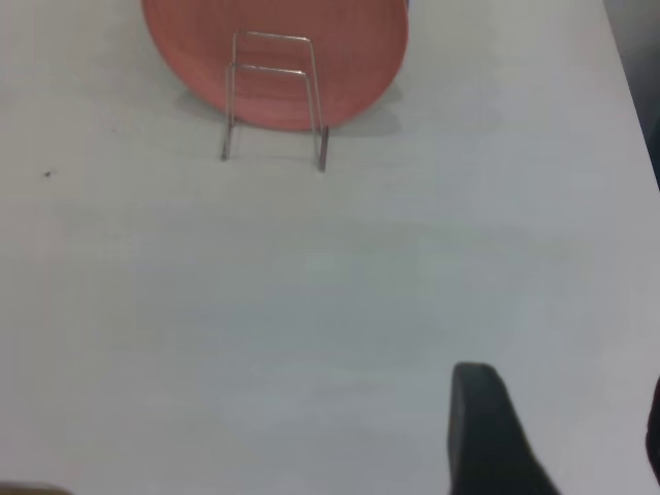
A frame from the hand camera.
Of the surface at (554,259) and the surface at (634,474), which one is farther from the camera? The surface at (554,259)
How far does the camera sit from the surface at (337,264) (inches)? A rough figure will do. About 19 in
Need depth of the surface at (375,68) from the camera. In inches, please. A rough figure will do. About 20 in
is the surface at (359,68) further away than 40 in from cam No
Give me the range from the camera to the surface at (277,344). In inches, please. A rough figure will do. About 18 in
From the camera, how far is the surface at (528,140) (inches)? A rough figure will do. About 22 in
Distance, the surface at (359,68) to the surface at (554,259) (inches)? A rough figure will do. About 9 in
